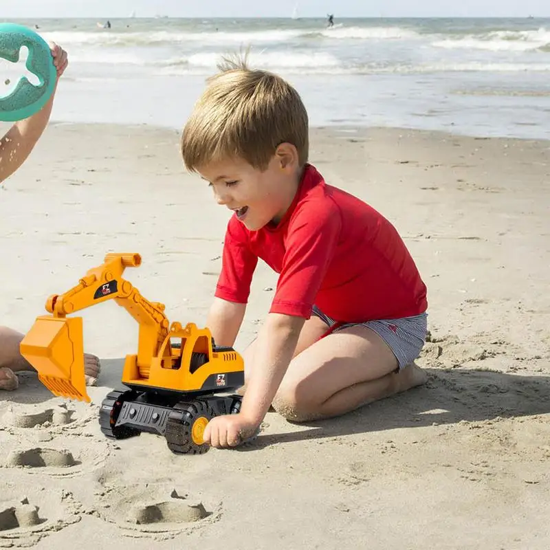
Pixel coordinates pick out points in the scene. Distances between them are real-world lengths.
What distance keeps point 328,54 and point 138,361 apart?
21561mm

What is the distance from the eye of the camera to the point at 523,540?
2051 millimetres

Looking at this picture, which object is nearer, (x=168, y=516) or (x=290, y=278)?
(x=168, y=516)

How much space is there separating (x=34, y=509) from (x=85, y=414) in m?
0.74

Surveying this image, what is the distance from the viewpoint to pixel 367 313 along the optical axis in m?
3.09

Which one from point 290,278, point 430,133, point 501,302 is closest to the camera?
point 290,278

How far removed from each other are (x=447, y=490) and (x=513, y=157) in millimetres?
6215

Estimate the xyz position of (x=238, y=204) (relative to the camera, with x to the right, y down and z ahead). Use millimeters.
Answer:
(-114, -223, 2713)

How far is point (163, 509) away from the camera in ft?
7.16

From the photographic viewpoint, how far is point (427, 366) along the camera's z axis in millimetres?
3402

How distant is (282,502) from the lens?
227cm

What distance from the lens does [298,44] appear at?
93.8 ft

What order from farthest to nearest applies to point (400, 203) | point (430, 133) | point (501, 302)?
point (430, 133) > point (400, 203) > point (501, 302)

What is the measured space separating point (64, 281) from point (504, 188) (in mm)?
3832

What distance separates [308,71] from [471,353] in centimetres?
1631

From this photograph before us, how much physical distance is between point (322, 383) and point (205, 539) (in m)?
0.91

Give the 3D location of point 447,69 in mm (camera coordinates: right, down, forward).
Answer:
(3952, -4725, 19672)

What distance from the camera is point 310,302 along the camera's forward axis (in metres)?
2.66

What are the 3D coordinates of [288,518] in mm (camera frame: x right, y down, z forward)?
(34, 616, 2168)

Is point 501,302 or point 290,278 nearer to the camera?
point 290,278

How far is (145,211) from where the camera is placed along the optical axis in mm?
5887

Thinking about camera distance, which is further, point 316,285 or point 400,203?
point 400,203

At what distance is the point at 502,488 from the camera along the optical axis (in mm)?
2344
